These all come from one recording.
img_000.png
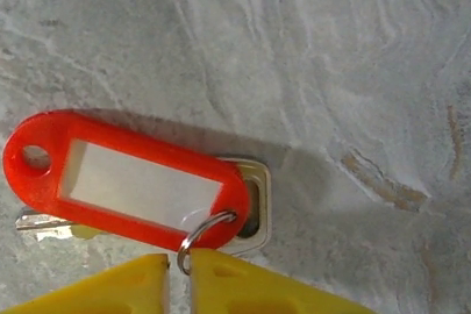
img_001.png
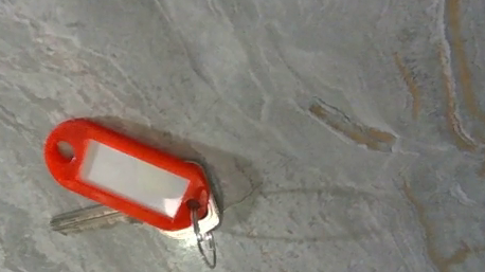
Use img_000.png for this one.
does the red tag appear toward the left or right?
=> left
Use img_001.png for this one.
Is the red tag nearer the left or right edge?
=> left
